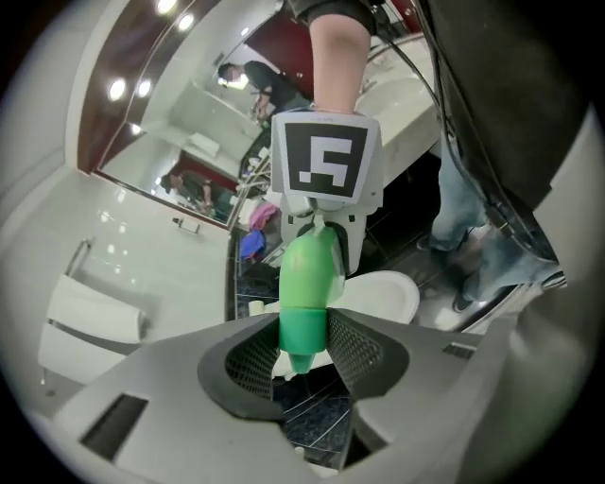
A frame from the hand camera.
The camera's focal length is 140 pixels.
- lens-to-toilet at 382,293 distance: 676 mm
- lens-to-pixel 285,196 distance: 126 mm
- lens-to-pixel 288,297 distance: 88 mm
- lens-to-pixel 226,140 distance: 1754 mm
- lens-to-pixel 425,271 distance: 781 mm
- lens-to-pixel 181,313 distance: 488 mm
